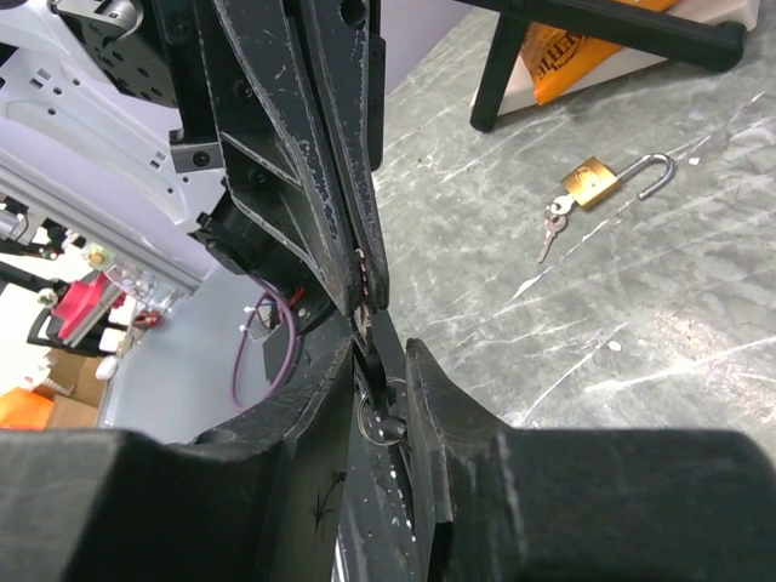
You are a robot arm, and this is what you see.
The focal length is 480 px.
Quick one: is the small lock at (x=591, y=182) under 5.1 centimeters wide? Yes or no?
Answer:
yes
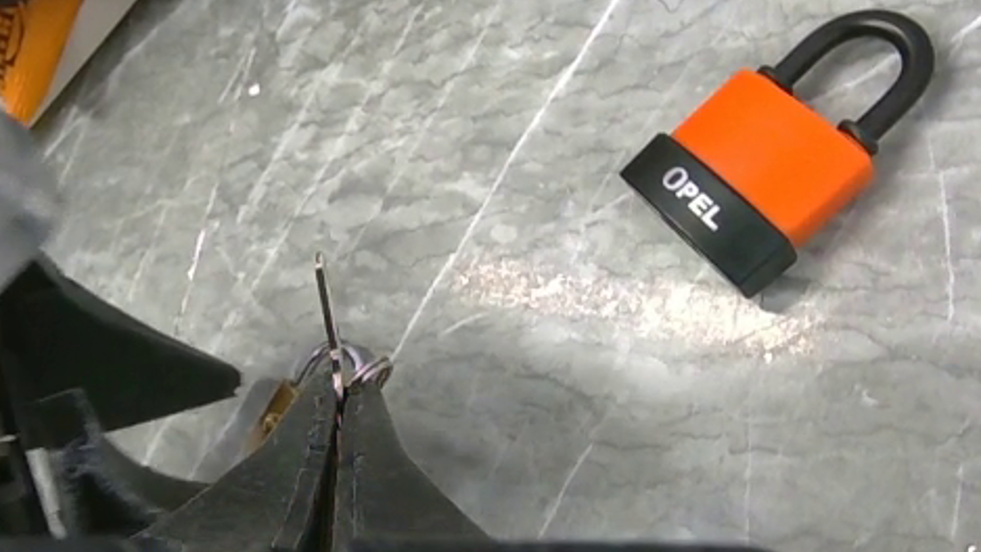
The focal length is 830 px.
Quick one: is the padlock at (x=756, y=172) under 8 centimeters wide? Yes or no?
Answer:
yes
